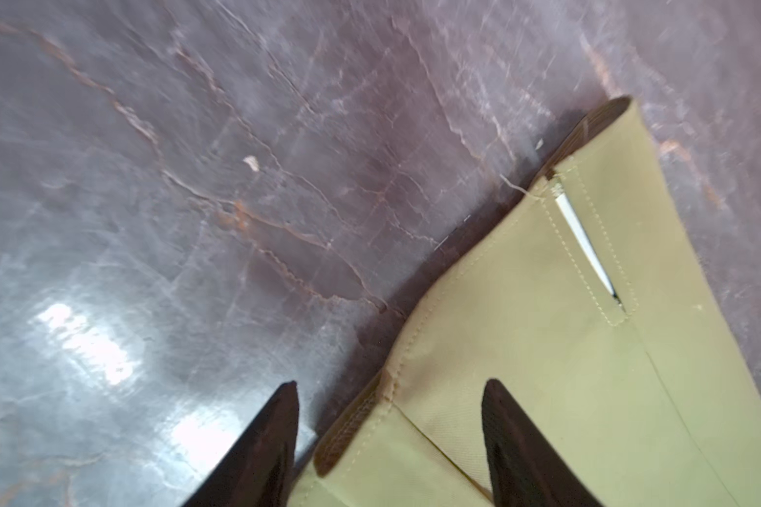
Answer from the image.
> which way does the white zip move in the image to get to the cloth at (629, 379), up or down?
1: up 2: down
2: down
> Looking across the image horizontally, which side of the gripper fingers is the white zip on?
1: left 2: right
2: right
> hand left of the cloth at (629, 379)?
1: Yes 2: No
1: Yes
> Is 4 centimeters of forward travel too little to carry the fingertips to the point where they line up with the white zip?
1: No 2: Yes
2: Yes
